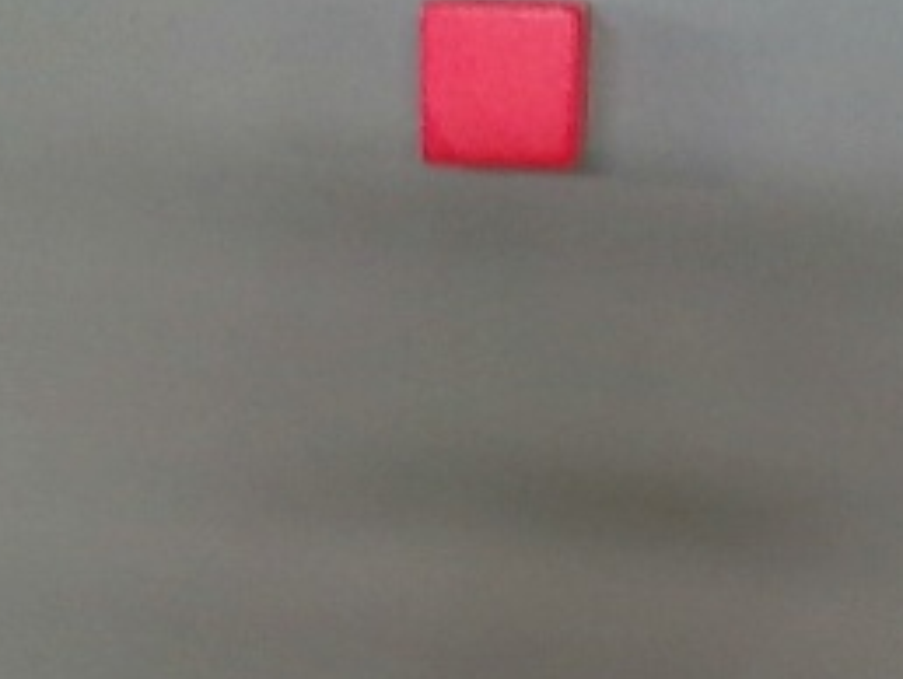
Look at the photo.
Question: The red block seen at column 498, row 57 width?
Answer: That'd be about 2.0 inches.

